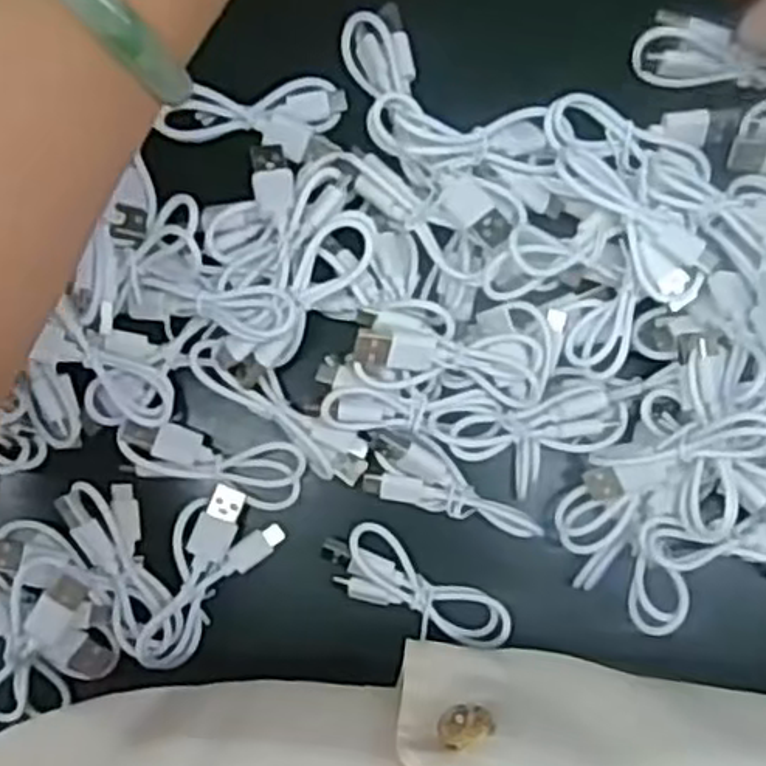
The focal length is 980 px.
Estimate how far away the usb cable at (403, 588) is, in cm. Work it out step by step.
Endpoints: (328, 539), (496, 648)
True size ≈ 7.6 cm
Size in pixels = √((496 − 328)² + (648 − 539)²) = 200 px
Distance = focal length × true size / size in pixels = 980 × 7.6 / 200 = 37.2 cm
